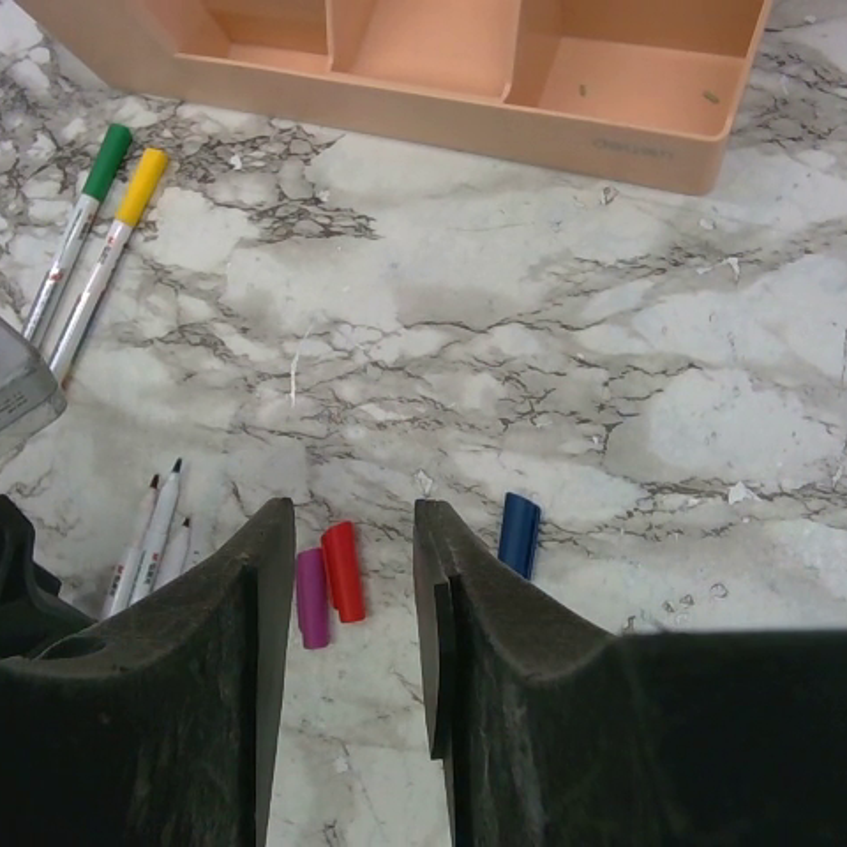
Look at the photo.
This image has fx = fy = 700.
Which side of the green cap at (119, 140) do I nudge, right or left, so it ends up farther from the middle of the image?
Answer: right
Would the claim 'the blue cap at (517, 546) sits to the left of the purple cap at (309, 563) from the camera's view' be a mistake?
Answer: yes
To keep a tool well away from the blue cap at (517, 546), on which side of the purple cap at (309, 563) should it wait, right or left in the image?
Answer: left
